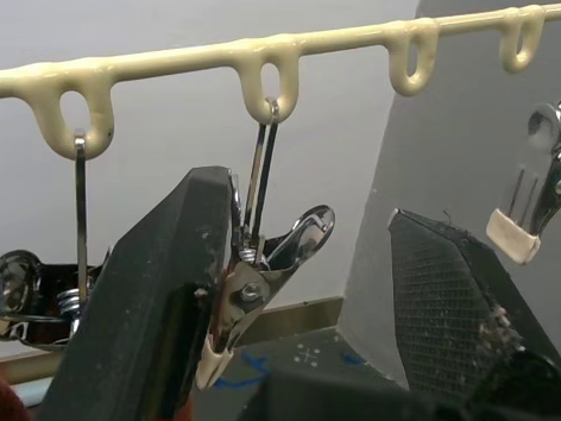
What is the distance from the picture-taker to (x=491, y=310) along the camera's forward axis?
2.72 inches

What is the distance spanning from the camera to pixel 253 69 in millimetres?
124

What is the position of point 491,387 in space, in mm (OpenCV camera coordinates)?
(29, 24, 65)

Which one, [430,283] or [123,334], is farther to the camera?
[430,283]

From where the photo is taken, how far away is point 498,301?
0.229 feet

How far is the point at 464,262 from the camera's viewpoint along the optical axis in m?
0.077

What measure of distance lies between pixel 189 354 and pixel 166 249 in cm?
1.5

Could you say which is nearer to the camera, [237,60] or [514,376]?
[514,376]

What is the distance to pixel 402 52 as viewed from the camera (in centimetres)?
13.8

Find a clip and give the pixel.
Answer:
(262,295)

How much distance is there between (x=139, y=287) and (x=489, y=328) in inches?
1.96

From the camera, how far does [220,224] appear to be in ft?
0.249

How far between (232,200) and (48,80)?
5.4cm

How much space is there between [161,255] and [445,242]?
0.163ft

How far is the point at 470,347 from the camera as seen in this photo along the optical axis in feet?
0.230

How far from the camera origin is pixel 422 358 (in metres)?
0.082

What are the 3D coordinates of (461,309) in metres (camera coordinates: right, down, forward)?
(0.028, 0.016, 0.074)
